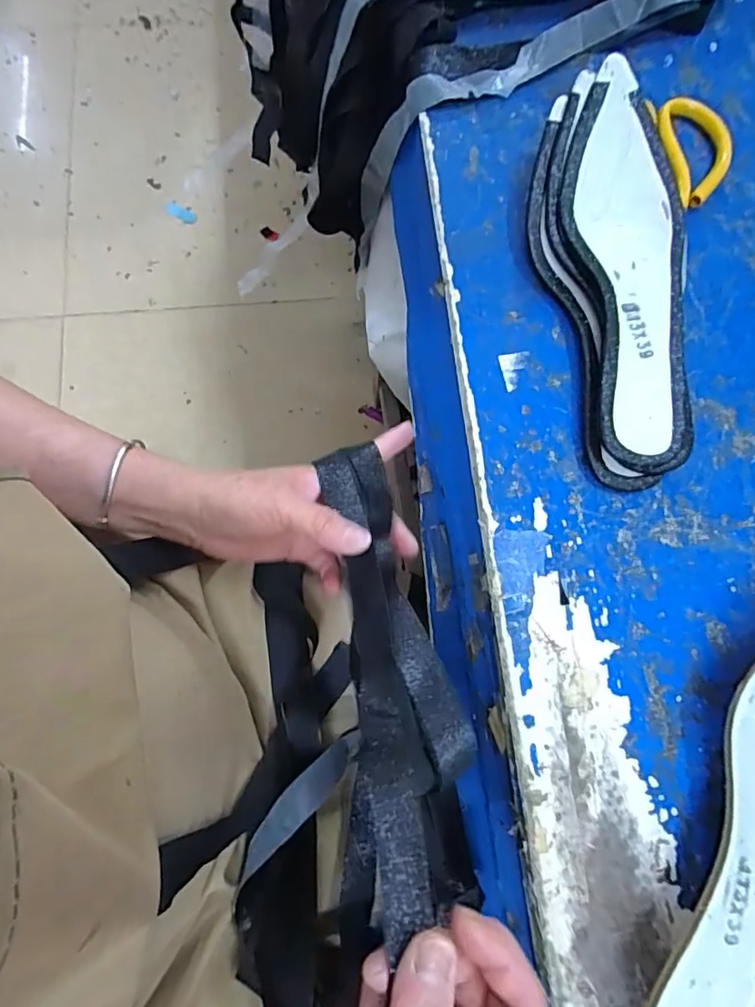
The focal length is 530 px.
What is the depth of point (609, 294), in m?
0.31
